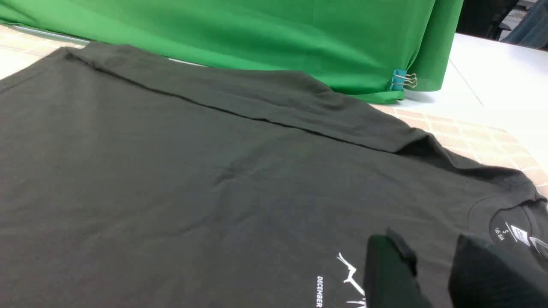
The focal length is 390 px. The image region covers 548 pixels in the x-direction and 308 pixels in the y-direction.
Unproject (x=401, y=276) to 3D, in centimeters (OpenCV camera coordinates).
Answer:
(2.7, 2.6, 8.8)

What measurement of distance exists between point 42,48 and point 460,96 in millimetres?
717

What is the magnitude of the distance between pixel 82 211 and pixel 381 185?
0.301 meters

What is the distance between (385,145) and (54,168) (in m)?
0.384

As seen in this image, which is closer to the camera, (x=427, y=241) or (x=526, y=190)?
(x=427, y=241)

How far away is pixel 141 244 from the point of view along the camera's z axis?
0.307 m

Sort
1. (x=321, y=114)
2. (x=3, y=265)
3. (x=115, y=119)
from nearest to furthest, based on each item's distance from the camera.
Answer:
(x=3, y=265), (x=115, y=119), (x=321, y=114)

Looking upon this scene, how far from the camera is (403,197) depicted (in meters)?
0.425

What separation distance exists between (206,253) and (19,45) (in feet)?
1.576

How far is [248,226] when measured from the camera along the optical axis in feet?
1.130

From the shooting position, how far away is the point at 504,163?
537 mm

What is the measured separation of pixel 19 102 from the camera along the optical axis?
44.4 cm

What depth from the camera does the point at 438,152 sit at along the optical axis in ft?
1.659

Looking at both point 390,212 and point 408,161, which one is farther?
point 408,161

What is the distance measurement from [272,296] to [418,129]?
14.35 inches

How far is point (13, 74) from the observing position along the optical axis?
1.624ft

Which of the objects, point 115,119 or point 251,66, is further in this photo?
point 251,66

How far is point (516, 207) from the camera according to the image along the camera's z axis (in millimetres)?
445

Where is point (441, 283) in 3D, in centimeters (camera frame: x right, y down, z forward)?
(13.3, 10.3, 32.6)

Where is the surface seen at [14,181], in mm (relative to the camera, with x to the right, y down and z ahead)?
(-234, 18, 340)

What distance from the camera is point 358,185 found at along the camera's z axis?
0.430 metres

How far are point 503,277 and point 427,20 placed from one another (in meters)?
0.593

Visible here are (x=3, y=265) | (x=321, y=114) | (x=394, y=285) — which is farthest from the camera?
(x=321, y=114)
